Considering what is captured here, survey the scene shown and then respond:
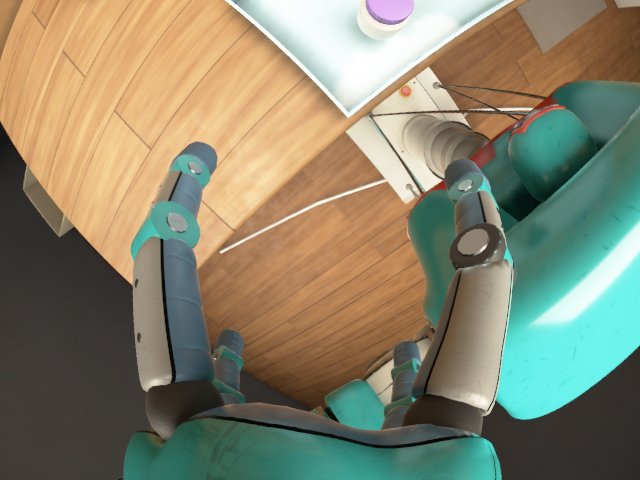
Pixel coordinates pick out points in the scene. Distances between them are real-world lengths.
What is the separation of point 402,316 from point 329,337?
0.509 metres

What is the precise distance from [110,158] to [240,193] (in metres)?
0.344

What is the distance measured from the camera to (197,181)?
0.079m

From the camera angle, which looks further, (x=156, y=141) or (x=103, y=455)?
(x=103, y=455)

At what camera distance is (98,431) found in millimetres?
899

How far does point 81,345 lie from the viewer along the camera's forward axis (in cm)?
113.0

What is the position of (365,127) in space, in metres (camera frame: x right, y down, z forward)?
(0.180, -0.444, 1.016)

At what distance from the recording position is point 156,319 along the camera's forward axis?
0.044 meters

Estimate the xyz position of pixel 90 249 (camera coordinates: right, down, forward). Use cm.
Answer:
(-168.3, 7.0, 152.6)

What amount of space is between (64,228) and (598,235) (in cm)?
192.7

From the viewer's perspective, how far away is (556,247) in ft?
0.474

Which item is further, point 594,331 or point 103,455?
point 103,455

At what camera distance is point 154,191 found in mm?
526

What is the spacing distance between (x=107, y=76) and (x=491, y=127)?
4.813ft

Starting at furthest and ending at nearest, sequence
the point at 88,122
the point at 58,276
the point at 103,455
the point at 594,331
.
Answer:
the point at 58,276
the point at 103,455
the point at 88,122
the point at 594,331

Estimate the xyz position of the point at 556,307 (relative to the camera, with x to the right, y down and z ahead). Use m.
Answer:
(0.158, 0.045, 0.132)

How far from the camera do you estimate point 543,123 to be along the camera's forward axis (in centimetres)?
20.2

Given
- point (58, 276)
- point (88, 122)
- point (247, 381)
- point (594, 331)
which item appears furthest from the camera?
point (247, 381)

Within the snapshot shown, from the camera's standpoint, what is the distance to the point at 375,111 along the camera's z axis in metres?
0.886

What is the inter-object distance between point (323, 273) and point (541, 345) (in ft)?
4.574

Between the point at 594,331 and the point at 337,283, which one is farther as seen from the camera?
the point at 337,283

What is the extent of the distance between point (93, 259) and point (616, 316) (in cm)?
233.7

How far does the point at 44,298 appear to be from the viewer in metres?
1.053
